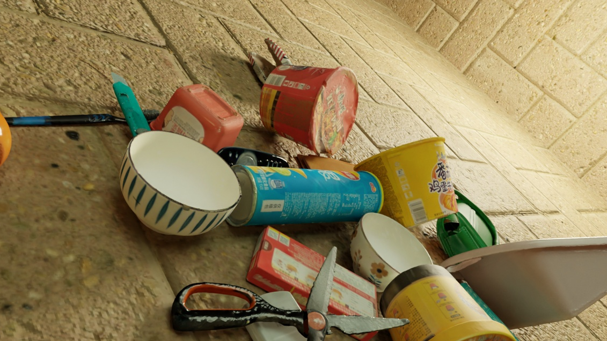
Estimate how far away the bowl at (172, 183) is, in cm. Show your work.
Opposite edges: (119, 184), (239, 184)
True size parallel to the image plane ≈ 11.9 cm
Size in pixels = 239 - 119 = 120 px
Focal length ≈ 490 px
Depth = focal length * true size / size in pixels = 490 * 11.9 / 120 = 48.6 cm
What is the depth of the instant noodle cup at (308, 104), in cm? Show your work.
Opposite edges: (259, 109), (357, 109)
True size parallel to the image plane ≈ 15.0 cm
Size in pixels = 357 - 259 = 98 px
Depth = focal length * true size / size in pixels = 490 * 15.0 / 98 = 75.0 cm
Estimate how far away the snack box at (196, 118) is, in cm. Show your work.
Opposite edges: (166, 103), (241, 129)
True size parallel to the image plane ≈ 9.4 cm
Size in pixels = sqrt((241 - 166)^2 + (129 - 103)^2) = 79 px
Depth = focal length * true size / size in pixels = 490 * 9.4 / 79 = 58.3 cm
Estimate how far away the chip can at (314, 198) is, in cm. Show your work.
Opposite edges: (241, 195), (382, 202)
True size parallel to the image plane ≈ 17.5 cm
Size in pixels = sqrt((382 - 241)^2 + (202 - 195)^2) = 141 px
Depth = focal length * true size / size in pixels = 490 * 17.5 / 141 = 60.8 cm
